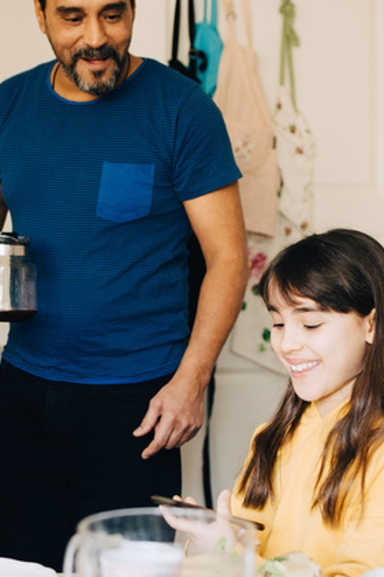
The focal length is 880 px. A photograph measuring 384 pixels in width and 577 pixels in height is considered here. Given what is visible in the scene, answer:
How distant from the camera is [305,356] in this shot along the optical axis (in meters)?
1.30

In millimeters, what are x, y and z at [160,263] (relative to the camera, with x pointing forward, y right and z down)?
(1683, -60, -49)

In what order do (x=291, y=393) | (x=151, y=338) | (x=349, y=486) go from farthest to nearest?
(x=151, y=338)
(x=291, y=393)
(x=349, y=486)

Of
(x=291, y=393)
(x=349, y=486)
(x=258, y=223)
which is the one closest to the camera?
(x=349, y=486)

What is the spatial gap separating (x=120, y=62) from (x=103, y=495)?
2.67 ft

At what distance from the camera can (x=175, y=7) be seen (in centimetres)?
277

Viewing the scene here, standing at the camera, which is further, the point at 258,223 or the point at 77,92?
the point at 258,223

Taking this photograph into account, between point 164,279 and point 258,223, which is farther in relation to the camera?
point 258,223

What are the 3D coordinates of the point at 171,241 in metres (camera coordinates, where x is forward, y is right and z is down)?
(1.71, -0.04, -0.09)

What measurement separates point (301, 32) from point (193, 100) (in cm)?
126

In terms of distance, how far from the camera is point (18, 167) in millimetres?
1739

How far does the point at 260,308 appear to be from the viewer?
2.74 metres

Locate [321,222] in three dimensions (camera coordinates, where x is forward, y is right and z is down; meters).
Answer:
(2.81, 0.41, -0.21)

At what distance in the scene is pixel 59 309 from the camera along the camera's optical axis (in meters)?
1.66

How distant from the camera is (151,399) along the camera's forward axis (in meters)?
1.61

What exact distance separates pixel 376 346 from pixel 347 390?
0.08 m

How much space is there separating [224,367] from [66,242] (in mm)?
1220

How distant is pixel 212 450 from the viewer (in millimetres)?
2810

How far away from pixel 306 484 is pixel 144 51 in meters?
1.86

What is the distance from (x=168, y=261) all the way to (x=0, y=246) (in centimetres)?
33

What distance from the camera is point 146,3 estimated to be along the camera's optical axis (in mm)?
2756

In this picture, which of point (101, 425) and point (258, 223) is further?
point (258, 223)

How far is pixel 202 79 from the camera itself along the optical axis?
273cm
